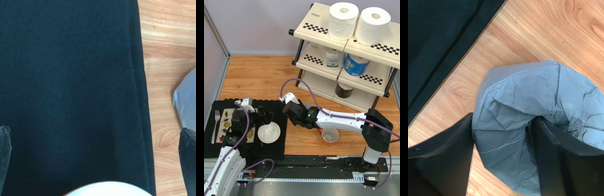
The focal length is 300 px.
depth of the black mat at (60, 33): 0.236 metres
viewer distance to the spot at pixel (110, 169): 0.241 metres
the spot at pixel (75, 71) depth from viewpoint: 0.238 metres
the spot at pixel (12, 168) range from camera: 0.206 metres
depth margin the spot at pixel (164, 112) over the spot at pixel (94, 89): 0.046 metres
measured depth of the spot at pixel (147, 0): 0.302 metres
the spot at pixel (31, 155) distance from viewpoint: 0.214 metres
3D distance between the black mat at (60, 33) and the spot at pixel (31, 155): 0.096 metres
